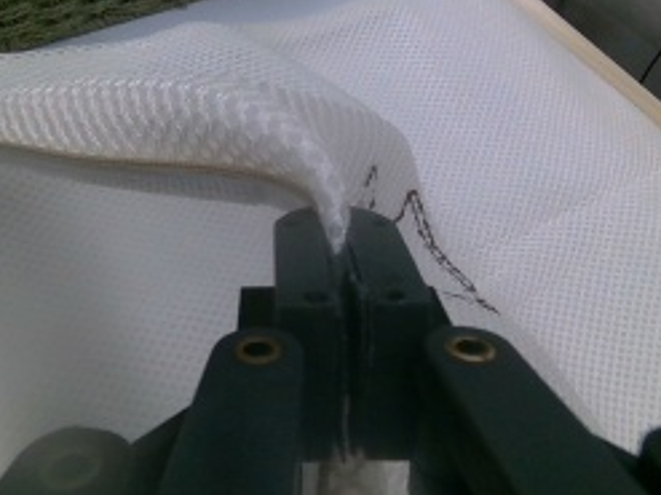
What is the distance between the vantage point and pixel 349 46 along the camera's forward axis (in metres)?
0.33

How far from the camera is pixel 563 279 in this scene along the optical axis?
285mm

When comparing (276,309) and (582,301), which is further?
(582,301)

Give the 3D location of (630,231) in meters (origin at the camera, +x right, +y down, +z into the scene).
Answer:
(0.151, -0.009, 0.307)

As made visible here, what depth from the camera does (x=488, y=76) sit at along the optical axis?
0.34m

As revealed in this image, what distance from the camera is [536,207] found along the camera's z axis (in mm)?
302

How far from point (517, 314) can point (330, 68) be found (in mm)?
161

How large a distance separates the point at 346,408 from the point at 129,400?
0.503ft

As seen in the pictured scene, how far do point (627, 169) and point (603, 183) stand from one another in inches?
0.80

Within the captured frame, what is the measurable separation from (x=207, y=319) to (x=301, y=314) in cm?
16.2

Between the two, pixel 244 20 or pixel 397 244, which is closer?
pixel 397 244

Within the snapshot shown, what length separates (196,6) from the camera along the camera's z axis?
0.33m

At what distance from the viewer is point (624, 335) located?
0.28 m

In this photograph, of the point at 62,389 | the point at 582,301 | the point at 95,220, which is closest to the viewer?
the point at 62,389

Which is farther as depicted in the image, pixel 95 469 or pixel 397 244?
pixel 397 244

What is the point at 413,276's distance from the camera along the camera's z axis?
0.09m

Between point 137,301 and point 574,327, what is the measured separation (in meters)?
0.19

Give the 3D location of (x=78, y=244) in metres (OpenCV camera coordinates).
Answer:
(-0.106, -0.001, 0.237)

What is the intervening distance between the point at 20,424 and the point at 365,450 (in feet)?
0.56

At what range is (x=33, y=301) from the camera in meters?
0.22

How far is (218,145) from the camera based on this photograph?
0.350 feet

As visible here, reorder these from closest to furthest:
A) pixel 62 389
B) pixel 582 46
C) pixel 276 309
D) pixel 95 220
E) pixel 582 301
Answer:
pixel 276 309
pixel 62 389
pixel 95 220
pixel 582 301
pixel 582 46

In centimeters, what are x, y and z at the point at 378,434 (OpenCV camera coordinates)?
(0.6, 2.5, 8.1)
